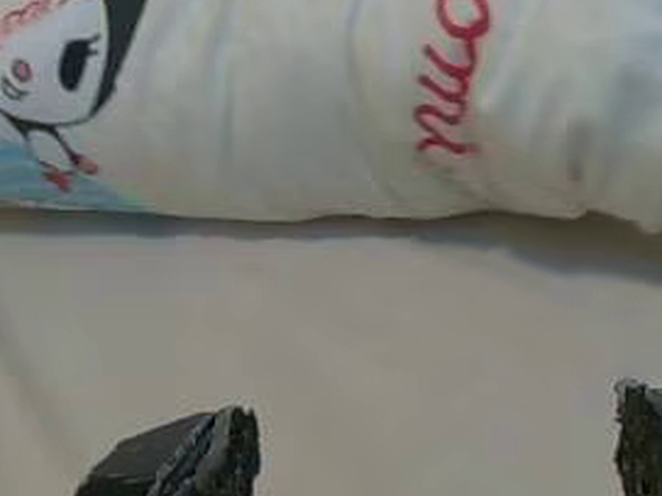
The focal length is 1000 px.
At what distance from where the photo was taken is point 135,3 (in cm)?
44.1

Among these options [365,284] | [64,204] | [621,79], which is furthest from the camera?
[64,204]

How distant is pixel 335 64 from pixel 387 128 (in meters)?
0.03

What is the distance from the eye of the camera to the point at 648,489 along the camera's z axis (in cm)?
10.3

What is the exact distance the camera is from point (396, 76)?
14.85 inches

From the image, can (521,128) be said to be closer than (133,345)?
Yes

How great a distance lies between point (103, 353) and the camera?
0.45m

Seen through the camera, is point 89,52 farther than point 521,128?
Yes

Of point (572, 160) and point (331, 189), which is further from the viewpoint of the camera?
point (331, 189)

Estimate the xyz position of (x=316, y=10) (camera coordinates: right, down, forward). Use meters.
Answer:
(-0.006, -0.090, 0.393)

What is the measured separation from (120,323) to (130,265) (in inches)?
1.58

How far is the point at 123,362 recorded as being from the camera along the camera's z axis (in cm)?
43.9

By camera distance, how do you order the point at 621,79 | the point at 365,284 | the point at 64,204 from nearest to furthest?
the point at 621,79 < the point at 365,284 < the point at 64,204

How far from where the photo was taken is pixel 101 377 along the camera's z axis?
43.8 centimetres

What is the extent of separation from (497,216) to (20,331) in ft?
0.78

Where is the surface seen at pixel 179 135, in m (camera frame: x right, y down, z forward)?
(-0.066, -0.048, 0.443)

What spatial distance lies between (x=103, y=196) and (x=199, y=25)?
10.8cm

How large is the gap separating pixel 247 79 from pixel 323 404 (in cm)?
13.7

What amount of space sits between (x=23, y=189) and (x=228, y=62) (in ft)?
0.51

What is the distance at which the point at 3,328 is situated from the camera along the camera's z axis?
497mm

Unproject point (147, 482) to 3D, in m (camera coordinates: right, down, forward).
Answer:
(-0.015, 0.019, 0.081)

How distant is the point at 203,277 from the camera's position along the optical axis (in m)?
0.46

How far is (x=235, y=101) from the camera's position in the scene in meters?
0.42
